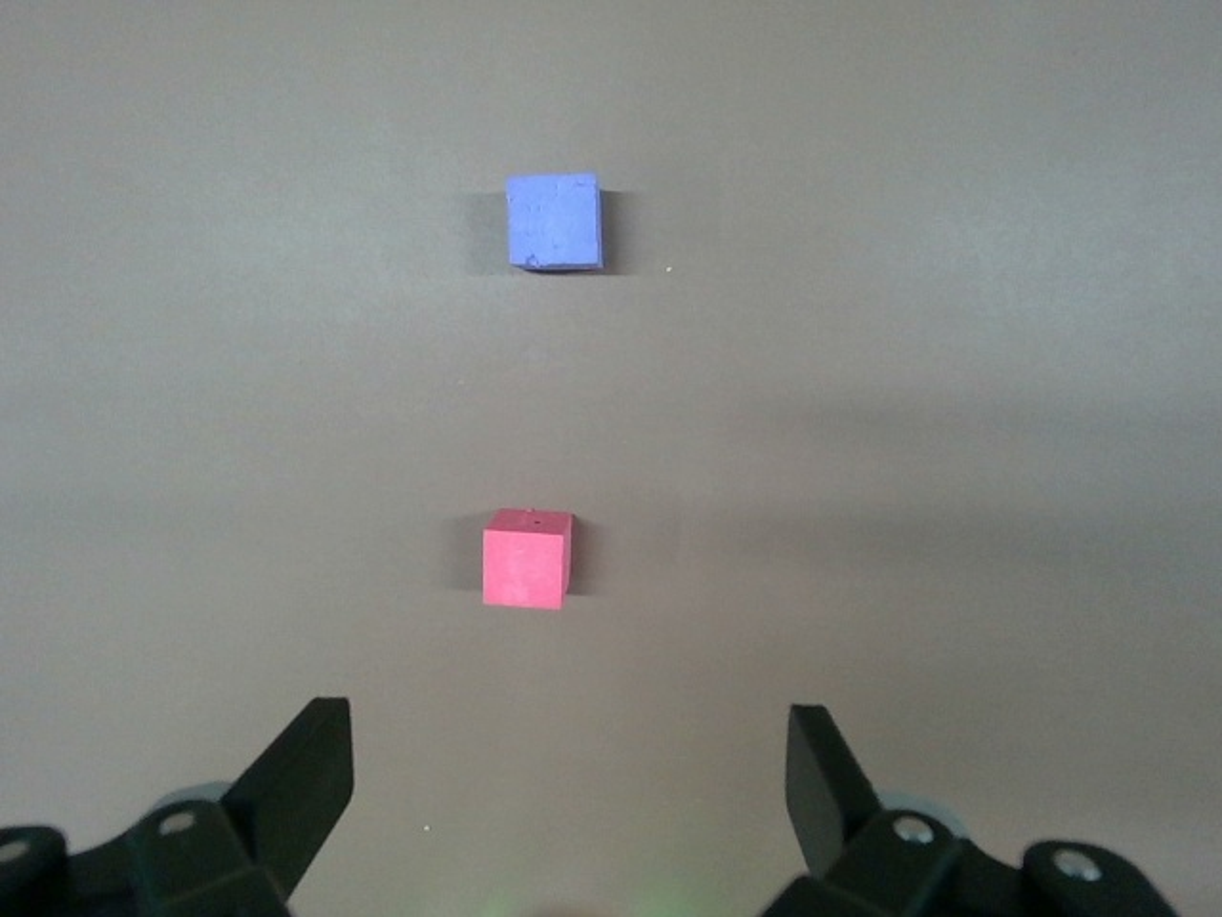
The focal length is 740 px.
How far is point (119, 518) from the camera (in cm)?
61.7
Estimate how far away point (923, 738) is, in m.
0.629
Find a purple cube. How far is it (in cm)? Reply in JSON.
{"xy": [554, 222], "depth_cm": 50.5}
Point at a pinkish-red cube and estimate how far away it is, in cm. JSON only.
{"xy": [526, 558], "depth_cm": 55.2}
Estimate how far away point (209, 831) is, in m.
0.101
